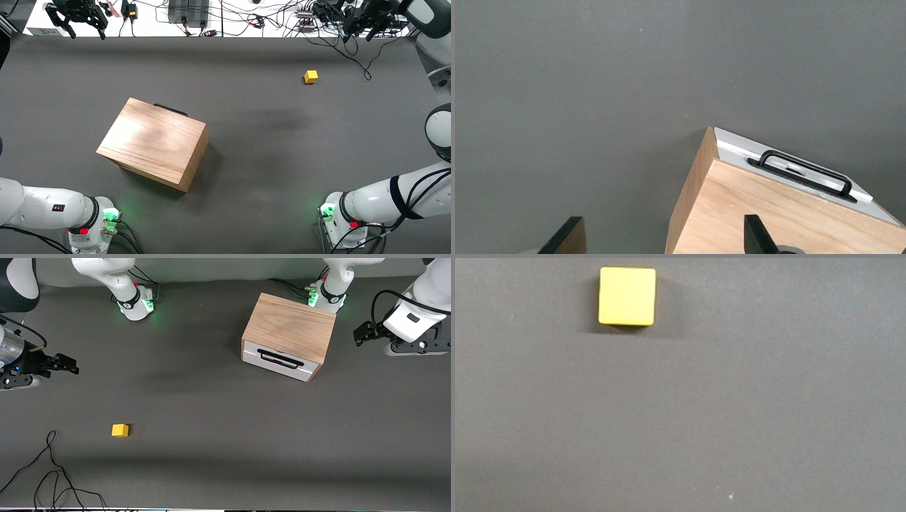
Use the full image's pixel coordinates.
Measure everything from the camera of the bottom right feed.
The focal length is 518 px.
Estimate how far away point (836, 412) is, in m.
0.536
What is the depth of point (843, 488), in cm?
55.3
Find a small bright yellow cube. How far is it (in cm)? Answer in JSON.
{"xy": [625, 298], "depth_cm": 47.1}
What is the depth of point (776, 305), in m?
0.515
